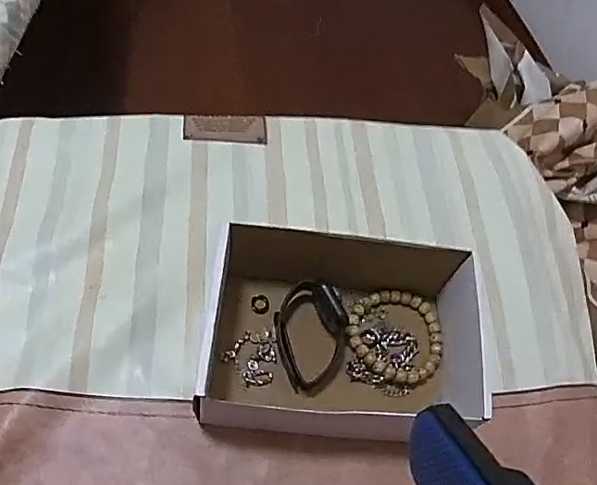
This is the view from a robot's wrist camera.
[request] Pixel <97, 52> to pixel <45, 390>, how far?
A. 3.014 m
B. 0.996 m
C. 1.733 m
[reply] B
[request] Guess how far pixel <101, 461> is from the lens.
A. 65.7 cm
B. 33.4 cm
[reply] B
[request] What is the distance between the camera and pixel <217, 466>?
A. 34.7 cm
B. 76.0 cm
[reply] A
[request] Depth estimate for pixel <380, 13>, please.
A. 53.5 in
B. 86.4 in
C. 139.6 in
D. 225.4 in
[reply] A
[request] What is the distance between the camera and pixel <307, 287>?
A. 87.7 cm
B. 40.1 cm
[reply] B
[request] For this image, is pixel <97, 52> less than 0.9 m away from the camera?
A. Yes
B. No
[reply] B
